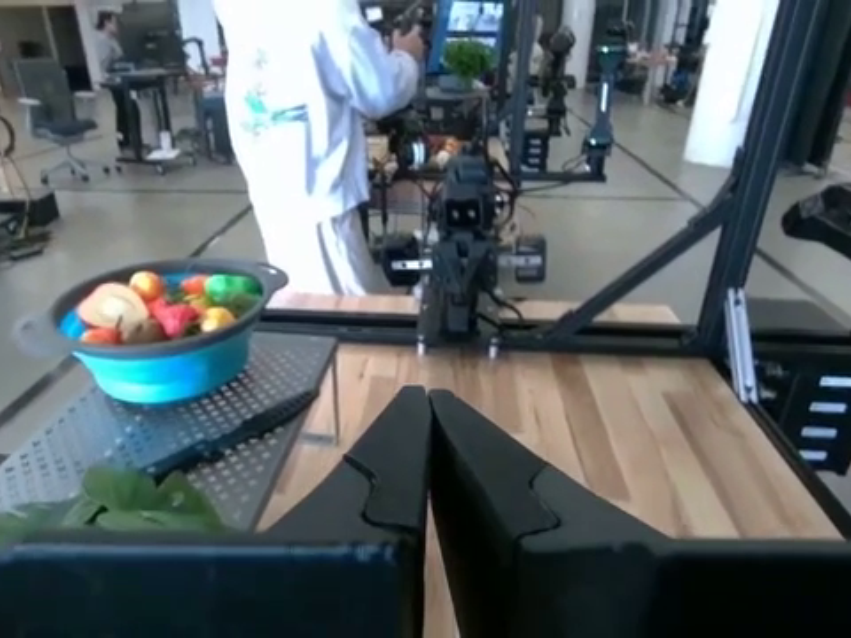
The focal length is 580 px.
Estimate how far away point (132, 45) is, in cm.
488.6
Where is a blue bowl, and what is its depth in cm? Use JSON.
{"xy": [169, 371], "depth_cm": 47.9}
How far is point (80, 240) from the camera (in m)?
4.027
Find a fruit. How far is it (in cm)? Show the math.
Position in the image: (114, 309)
Endpoints: (78, 306), (146, 306)
Apparent size = 146 - 78 = 68 px
Actual size ≈ 5.8 cm
Depth = focal length * actual size / apparent size = 580 * 5.8 / 68 = 49.5 cm
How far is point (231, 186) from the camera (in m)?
5.108
